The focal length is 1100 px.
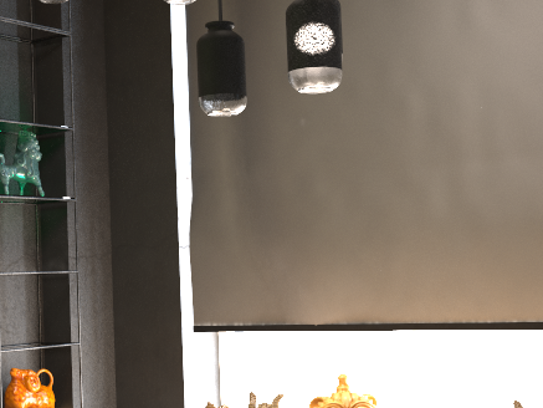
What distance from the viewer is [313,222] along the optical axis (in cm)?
477

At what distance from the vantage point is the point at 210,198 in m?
5.14

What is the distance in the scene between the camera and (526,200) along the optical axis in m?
4.25

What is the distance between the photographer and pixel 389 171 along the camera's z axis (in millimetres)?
4601

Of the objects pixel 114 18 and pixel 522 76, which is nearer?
pixel 522 76

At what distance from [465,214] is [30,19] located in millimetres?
2390

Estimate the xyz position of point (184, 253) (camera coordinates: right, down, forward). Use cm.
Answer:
(-42, 24, 526)

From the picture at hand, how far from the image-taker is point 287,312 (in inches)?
192

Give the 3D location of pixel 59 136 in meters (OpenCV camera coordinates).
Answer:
(-1.02, -0.33, 5.30)

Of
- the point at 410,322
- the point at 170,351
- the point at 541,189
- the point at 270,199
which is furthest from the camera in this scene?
the point at 170,351

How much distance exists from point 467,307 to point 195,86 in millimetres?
1715

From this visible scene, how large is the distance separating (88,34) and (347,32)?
144cm

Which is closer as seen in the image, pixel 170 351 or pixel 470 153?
pixel 470 153

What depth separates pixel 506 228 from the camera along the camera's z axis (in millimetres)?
4285

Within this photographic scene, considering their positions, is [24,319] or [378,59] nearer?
[378,59]

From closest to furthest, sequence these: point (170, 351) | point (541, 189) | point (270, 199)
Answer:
1. point (541, 189)
2. point (270, 199)
3. point (170, 351)

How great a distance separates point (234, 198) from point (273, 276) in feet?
1.37

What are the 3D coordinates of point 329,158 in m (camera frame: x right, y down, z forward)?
(0.25, -0.20, 4.76)

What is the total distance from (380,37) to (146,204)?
57.8 inches

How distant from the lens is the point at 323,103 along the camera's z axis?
15.7ft

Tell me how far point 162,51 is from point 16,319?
1454 mm

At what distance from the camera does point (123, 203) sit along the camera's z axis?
5443mm

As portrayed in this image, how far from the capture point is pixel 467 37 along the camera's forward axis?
14.5 ft
